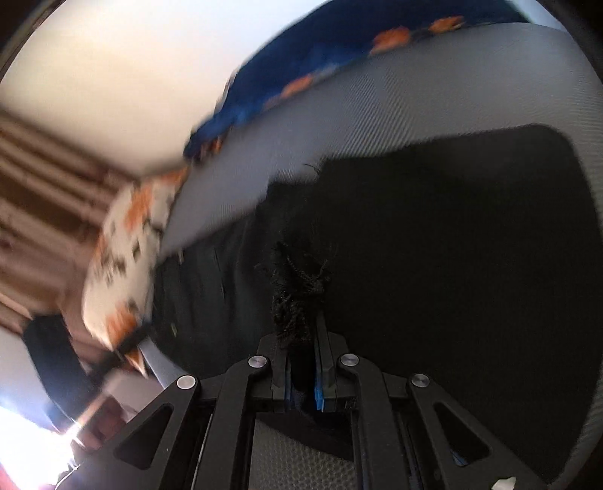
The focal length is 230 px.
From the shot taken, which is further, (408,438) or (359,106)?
(359,106)

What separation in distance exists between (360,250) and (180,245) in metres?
0.423

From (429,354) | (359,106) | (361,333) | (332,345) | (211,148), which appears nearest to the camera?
(332,345)

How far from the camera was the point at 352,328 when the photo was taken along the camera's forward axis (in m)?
0.149

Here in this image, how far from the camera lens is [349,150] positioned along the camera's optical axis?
218 millimetres

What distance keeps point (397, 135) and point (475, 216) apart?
11.5 cm

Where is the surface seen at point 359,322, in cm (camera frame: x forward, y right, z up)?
(14.7, 3.9, -4.3)

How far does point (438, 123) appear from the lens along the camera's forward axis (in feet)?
0.516

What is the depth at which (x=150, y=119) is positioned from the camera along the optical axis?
53.1 cm

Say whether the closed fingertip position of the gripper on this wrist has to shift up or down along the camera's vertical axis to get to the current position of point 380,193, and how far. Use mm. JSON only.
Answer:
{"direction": "up", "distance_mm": 86}

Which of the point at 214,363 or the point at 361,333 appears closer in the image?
the point at 361,333

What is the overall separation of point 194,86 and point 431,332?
65.1cm

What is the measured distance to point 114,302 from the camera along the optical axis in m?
0.533

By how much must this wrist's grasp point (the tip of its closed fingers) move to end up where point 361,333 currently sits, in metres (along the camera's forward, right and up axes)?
(0.014, 0.039, -0.014)

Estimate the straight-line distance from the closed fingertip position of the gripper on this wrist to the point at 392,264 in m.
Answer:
0.070

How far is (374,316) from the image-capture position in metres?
0.142

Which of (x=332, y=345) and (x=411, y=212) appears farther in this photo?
(x=411, y=212)

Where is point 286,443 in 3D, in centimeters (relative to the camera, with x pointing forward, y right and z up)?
(14.7, -1.2, -15.5)

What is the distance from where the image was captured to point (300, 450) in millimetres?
138

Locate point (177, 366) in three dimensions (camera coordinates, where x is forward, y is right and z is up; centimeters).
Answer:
(30.3, -19.7, -17.6)

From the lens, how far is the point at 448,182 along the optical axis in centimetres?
13.4

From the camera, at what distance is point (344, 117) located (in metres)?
0.243

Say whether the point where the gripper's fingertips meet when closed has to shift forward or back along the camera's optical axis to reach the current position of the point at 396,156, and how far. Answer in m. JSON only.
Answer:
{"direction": "forward", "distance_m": 0.041}

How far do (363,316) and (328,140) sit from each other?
0.202m

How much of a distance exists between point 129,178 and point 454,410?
4.058 feet

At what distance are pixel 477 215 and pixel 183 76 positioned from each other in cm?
63.4

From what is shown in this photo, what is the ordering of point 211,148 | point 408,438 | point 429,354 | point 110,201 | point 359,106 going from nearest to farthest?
point 408,438, point 429,354, point 359,106, point 211,148, point 110,201
